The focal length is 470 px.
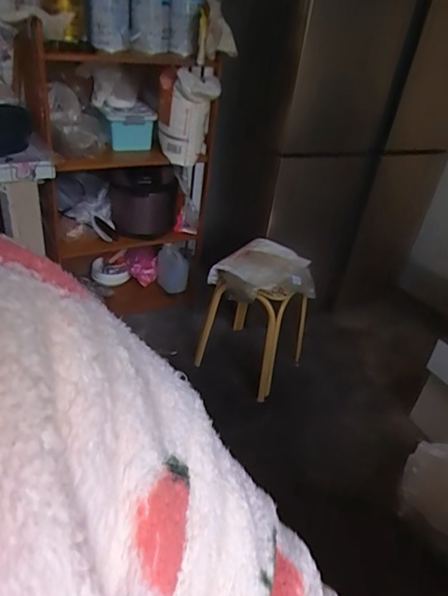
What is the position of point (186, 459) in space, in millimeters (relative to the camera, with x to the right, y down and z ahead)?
(-17, 72, 208)

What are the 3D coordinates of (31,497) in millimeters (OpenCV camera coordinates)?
(-56, 58, 136)

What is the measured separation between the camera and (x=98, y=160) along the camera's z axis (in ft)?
5.318

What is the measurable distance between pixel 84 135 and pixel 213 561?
5.026ft

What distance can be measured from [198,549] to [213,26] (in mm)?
1770

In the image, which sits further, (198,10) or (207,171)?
(207,171)

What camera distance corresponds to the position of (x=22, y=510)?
136mm

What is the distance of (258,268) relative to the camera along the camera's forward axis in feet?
5.238

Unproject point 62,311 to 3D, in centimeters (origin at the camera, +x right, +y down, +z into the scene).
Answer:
(-5.9, 0.5, 17.0)

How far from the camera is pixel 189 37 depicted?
153.5cm

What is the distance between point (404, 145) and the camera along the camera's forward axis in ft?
6.279

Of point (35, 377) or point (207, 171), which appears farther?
point (207, 171)

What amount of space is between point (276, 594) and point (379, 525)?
1.818m

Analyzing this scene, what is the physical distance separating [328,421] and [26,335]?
1.899 m

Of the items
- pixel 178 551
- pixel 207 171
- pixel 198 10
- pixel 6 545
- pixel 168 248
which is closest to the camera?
pixel 6 545

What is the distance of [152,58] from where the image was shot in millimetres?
1569

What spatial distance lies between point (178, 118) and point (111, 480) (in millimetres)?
1645

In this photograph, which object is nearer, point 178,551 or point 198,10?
point 178,551

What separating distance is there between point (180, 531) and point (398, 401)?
175.8 centimetres

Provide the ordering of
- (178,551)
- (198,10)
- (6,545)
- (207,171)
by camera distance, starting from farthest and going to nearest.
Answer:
(207,171)
(198,10)
(178,551)
(6,545)

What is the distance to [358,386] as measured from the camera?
195.3cm

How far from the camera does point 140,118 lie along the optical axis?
1763 millimetres

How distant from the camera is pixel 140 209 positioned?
1.836 meters
